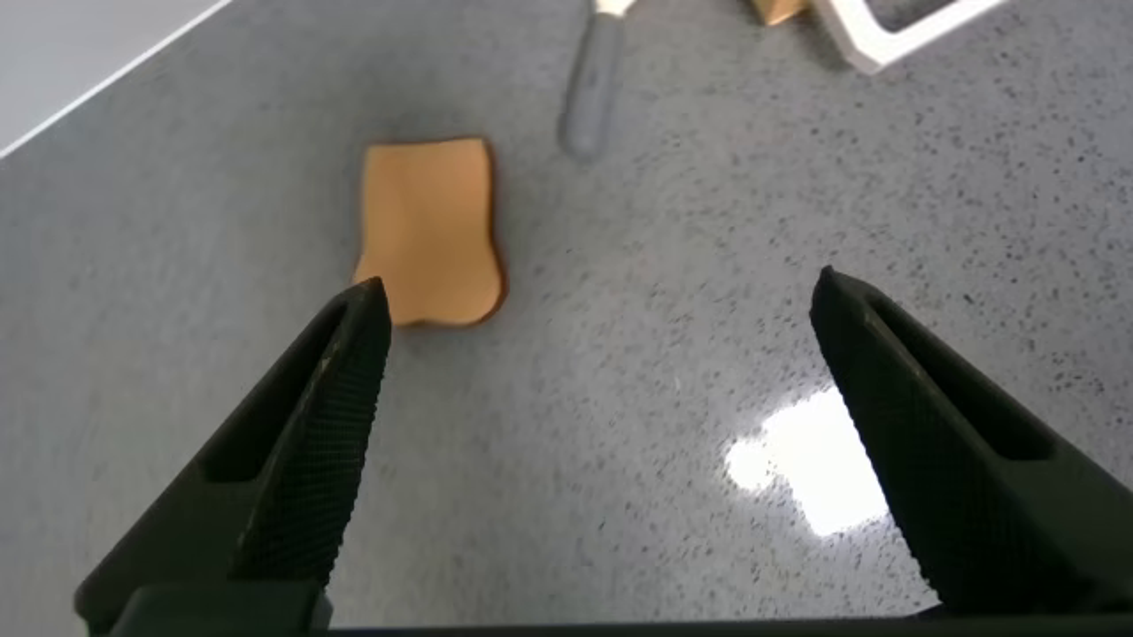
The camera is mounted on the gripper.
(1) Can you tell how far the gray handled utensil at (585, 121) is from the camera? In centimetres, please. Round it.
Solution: 34 cm
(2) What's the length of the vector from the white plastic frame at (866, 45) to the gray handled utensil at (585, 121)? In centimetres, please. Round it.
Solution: 15 cm
